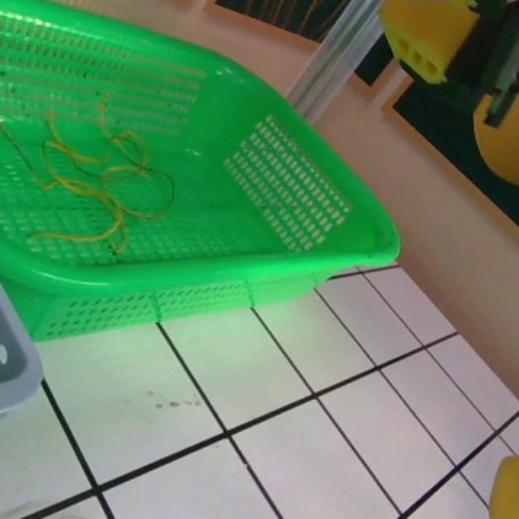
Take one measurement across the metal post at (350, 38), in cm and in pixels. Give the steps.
True size ≈ 5.6 cm
Opposite edges: (333, 27), (368, 51)
Size in pixels = √((368 - 333)² + (51 - 27)²) = 42 px
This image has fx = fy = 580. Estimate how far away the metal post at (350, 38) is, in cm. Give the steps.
Depth = focal length × true size / size in pixels = 580 × 5.6 / 42 = 77.3 cm
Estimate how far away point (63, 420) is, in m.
0.31
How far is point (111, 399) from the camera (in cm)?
33.2
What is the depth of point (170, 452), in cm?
32.8
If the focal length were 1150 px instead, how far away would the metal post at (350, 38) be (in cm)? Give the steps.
Depth = focal length × true size / size in pixels = 1150 × 5.6 / 42 = 153.3 cm
